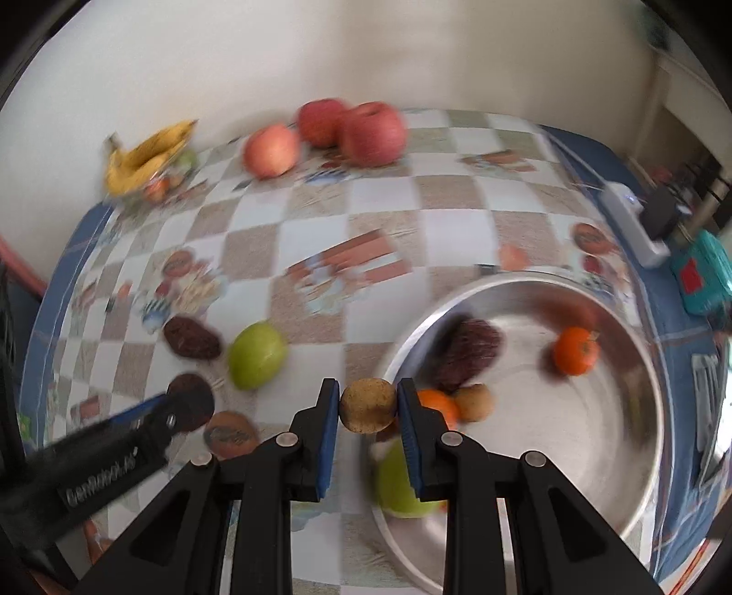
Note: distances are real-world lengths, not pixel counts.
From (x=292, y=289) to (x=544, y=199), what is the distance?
26.6cm

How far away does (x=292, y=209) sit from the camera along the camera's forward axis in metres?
0.263

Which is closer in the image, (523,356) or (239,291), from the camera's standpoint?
(523,356)

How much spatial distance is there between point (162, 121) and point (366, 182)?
419 millimetres

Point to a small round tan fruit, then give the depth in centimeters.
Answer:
(368,405), 11.7 centimeters

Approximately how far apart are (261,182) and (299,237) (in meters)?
0.128

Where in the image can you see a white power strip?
(632, 224)

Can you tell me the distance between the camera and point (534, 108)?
0.304 meters

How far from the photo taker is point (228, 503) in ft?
0.207

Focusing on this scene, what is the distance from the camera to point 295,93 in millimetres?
325

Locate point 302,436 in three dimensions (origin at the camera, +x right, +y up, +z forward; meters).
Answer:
(-0.020, -0.040, 0.084)

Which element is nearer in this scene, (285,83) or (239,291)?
(239,291)

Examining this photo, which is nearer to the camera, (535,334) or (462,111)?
(535,334)

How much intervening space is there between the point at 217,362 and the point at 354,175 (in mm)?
233

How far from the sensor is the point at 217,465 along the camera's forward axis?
0.066 m

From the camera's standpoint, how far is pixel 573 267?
198mm

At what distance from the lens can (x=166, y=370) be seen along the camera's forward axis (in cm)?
20.9

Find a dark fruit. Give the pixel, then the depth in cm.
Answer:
(471, 353), 16.3 cm

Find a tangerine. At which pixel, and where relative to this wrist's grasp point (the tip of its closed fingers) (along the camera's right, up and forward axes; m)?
(577, 350), offset (0.143, 0.012, 0.020)

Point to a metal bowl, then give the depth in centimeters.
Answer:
(572, 435), 14.9 centimeters

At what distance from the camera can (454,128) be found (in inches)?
12.17

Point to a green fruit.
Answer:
(403, 485)

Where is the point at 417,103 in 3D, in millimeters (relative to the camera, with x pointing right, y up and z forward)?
(81, 324, 336)
